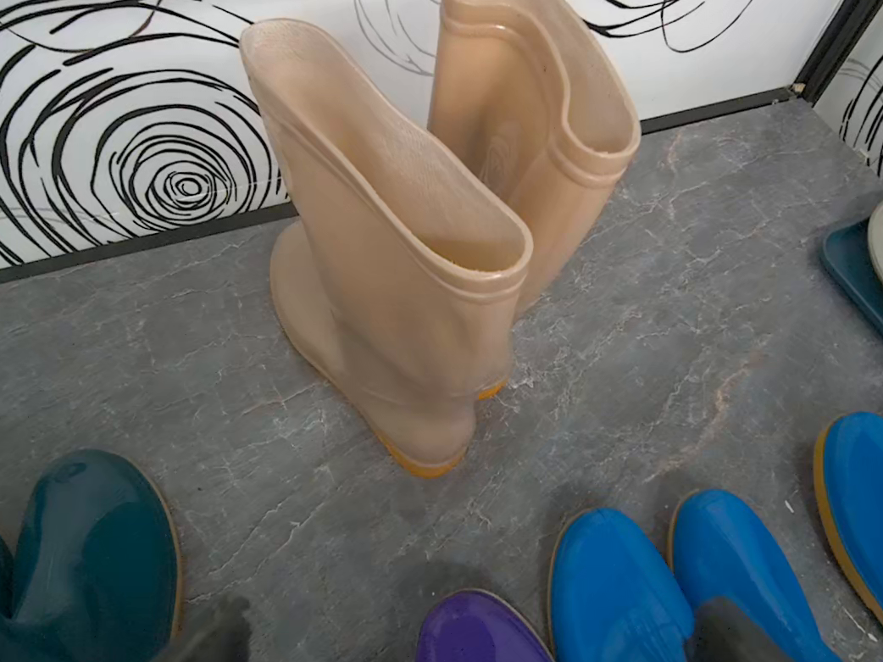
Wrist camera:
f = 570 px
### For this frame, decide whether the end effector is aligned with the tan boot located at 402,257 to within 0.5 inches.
No.

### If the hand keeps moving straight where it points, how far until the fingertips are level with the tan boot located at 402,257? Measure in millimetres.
The tan boot located at 402,257 is 144 millimetres ahead.

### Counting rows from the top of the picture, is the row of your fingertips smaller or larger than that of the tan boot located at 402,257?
The row number is larger for the fingertips.

